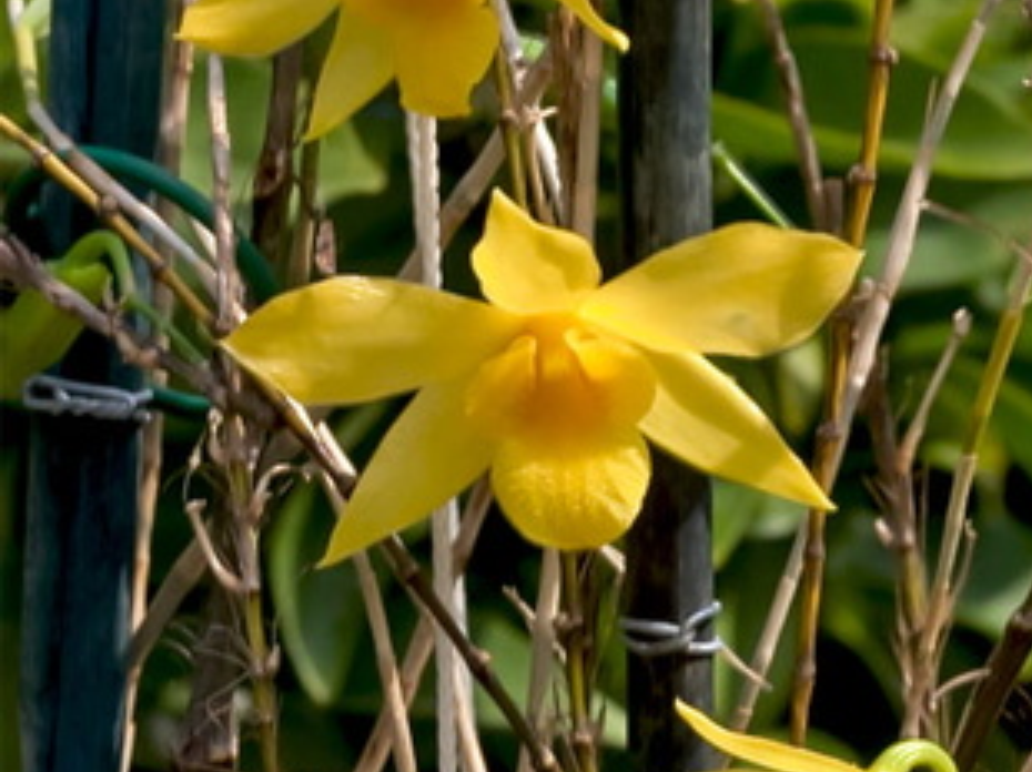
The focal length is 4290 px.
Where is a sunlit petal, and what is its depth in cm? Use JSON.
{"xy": [367, 337], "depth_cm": 35.3}
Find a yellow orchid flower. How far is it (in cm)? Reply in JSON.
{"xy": [554, 374], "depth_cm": 35.1}
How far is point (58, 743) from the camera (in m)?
0.422
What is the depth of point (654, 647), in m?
0.397
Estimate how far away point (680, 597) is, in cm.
39.8
